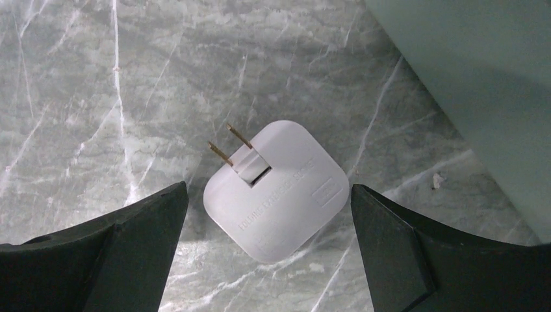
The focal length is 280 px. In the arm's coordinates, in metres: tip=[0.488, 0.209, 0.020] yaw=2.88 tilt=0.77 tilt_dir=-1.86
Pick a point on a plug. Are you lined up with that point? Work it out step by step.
Plug: pixel (277, 194)
Spot straight below the gripper: (269, 190)
Gap right in the image: about 0.004 m
Gap up in the image: about 0.000 m
Image right, in the arm's axes = (cos(yaw), sin(yaw)) = (cos(2.88), sin(2.88)) = (-0.966, 0.259)
Image up, in the arm's axes = (-sin(yaw), cos(yaw)) = (-0.259, -0.966)
Move = gap right * image right + gap up * image up = 0.004 * (-0.966, 0.259) + 0.000 * (-0.259, -0.966) = (-0.004, 0.001) m
Target = tip + move = (0.488, 0.209) + (-0.004, 0.001) = (0.484, 0.210) m
Distance to move = sqrt((-0.004)^2 + 0.001^2) = 0.004 m
Lined up (within 0.02 m)? 0.004 < 0.02, so yes
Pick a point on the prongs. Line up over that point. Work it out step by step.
Prongs: pixel (221, 153)
Spot straight below the gripper: (269, 190)
Gap right in the image: about -0.026 m
Gap up in the image: about 0.019 m
Image right, in the arm's axes = (cos(yaw), sin(yaw)) = (cos(2.88), sin(2.88)) = (-0.966, 0.259)
Image up, in the arm's axes = (-sin(yaw), cos(yaw)) = (-0.259, -0.966)
Move = gap right * image right + gap up * image up = -0.026 * (-0.966, 0.259) + 0.019 * (-0.259, -0.966) = (0.020, -0.025) m
Target = tip + move = (0.488, 0.209) + (0.020, -0.025) = (0.508, 0.184) m
Distance to move = sqrt(0.020^2 + (-0.025)^2) = 0.032 m
Lined up to begin with (within 0.02 m)? 0.032 >= 0.02, so no
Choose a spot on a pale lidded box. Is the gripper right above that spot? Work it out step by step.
Pale lidded box: pixel (475, 78)
Spot straight below the gripper: (269, 190)
Gap right in the image: about 0.081 m
Gap up in the image: about 0.053 m
Image right, in the arm's axes = (cos(yaw), sin(yaw)) = (cos(2.88), sin(2.88)) = (-0.966, 0.259)
Image up, in the arm's axes = (-sin(yaw), cos(yaw)) = (-0.259, -0.966)
Move = gap right * image right + gap up * image up = 0.081 * (-0.966, 0.259) + 0.053 * (-0.259, -0.966) = (-0.092, -0.030) m
Target = tip + move = (0.488, 0.209) + (-0.092, -0.030) = (0.396, 0.179) m
Distance to move = sqrt((-0.092)^2 + (-0.030)^2) = 0.097 m
Lined up (within 0.02 m)? 0.097 >= 0.02, so no
